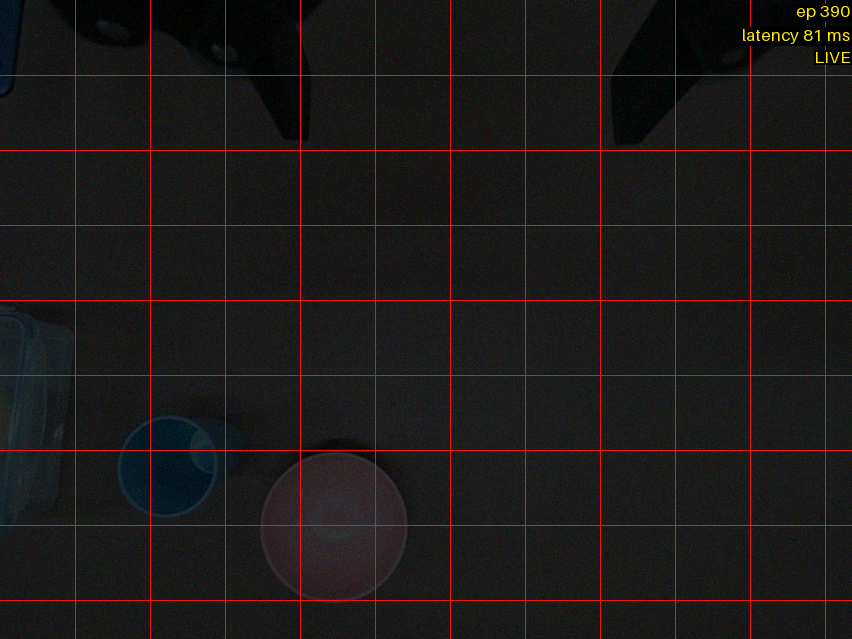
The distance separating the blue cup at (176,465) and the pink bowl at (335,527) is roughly 166 millimeters.
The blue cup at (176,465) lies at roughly 496 millimeters from the camera.
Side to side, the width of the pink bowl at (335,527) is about 135 millimeters.
